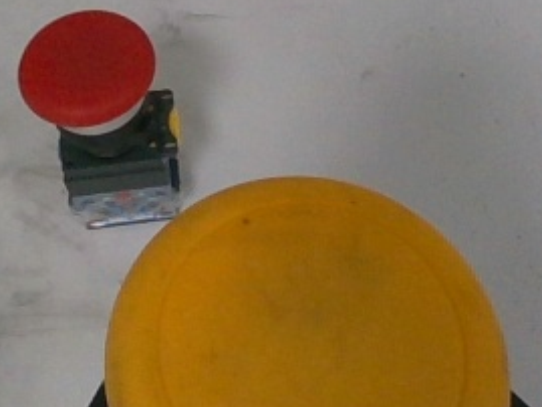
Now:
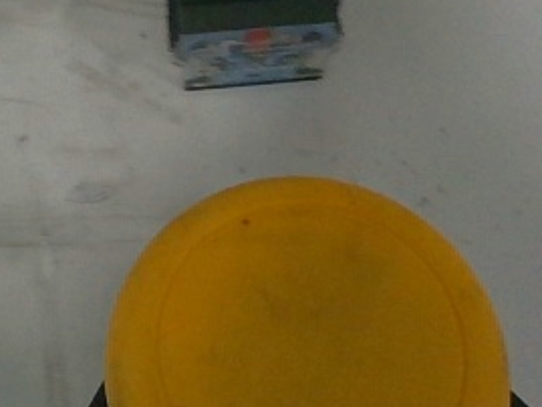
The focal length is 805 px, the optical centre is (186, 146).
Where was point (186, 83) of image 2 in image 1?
[87, 224]
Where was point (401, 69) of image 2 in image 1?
hidden
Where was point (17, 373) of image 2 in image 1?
out of view
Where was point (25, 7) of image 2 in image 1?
out of view
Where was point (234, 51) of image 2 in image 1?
[110, 204]
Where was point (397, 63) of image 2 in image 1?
hidden
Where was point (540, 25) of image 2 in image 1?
[332, 174]
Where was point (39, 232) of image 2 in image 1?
out of view
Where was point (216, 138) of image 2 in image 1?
[106, 260]
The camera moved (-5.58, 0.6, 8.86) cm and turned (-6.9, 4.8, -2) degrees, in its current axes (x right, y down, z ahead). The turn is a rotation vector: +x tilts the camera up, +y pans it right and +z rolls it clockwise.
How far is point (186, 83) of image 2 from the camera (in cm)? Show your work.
Same point in image 1: (87, 224)
Lens distortion: small
Without the rotation = (87, 224) rotated by (6.9, -4.8, 2) degrees = (17, 122)
Parallax in x = 17 - 186 = -169 px
Pixels from centre = 17 - 186 = -169 px
Depth = (focal length * move right - pixels from centre * move ahead) / parallax = (805 * (-5.58) - (-169) * 8.86) / (-169) = (-4491.9 - (-1497.34)) / (-169) = -2994.56 / (-169) = 17.7 cm
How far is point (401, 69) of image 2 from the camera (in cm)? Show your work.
Same point in image 1: hidden, so can't triangulate
Depth: about 18.2 cm
